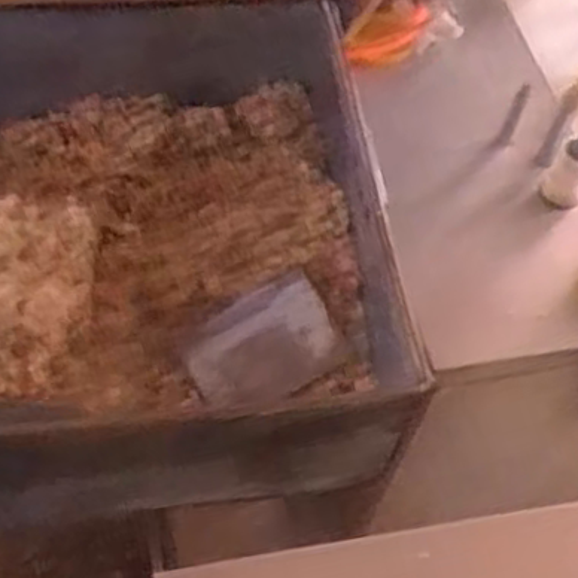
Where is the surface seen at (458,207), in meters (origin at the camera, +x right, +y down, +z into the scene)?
(0.193, -0.092, 1.128)

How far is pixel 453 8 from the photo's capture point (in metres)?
1.287

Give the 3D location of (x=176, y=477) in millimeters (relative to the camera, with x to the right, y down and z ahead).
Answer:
(-93, 156, 799)

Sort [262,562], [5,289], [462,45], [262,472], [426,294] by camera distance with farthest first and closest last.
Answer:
[462,45] → [426,294] → [262,472] → [5,289] → [262,562]

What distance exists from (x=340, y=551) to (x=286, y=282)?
331 mm

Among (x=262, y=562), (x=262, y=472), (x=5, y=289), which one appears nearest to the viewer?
(x=262, y=562)

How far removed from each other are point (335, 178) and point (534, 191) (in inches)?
13.30

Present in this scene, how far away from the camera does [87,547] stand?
902mm

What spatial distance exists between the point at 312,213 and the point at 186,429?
279 mm

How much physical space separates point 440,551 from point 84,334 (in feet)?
1.211

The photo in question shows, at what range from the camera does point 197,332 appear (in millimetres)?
908

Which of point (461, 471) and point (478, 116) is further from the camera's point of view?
point (478, 116)

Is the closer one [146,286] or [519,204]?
[146,286]

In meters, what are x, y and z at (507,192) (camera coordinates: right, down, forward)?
(0.258, -0.113, 1.171)

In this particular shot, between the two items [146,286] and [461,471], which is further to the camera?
[461,471]

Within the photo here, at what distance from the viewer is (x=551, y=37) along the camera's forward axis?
1.340 m

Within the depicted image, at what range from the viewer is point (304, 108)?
1.031 meters

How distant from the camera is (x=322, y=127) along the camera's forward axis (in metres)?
1.037

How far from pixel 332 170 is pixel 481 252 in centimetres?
26.0

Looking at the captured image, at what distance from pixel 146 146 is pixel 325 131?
19.0 cm

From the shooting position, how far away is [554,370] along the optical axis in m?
1.069

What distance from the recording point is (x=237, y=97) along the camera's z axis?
3.398 feet

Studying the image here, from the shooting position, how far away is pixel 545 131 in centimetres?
117.9
